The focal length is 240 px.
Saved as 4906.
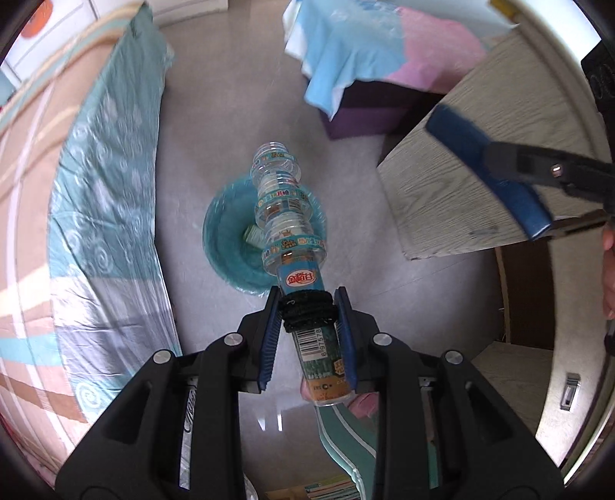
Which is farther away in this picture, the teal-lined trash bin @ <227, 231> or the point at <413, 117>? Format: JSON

{"estimate": "point at <413, 117>"}

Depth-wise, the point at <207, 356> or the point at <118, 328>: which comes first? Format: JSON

{"estimate": "point at <207, 356>"}

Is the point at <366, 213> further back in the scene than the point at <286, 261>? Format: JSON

{"estimate": true}

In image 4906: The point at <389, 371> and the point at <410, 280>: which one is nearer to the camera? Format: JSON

{"estimate": "point at <389, 371>"}

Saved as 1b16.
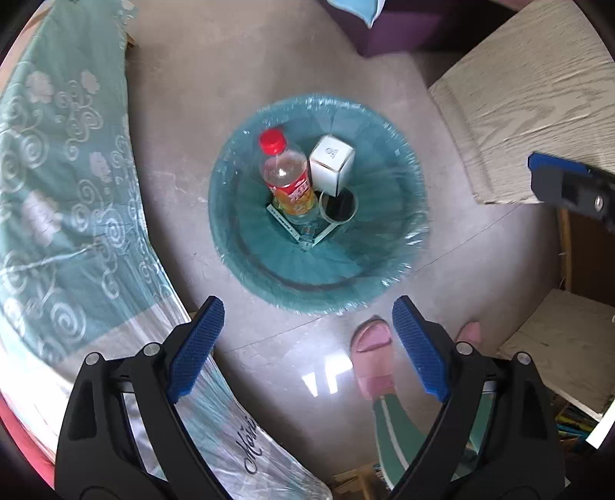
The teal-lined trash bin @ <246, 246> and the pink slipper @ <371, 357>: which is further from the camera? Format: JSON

{"estimate": "pink slipper"}

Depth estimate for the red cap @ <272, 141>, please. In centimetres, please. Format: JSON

{"estimate_cm": 25.4}

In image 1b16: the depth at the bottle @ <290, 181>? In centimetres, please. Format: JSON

{"estimate_cm": 29.8}

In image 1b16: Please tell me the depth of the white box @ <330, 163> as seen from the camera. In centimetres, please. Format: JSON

{"estimate_cm": 30.7}

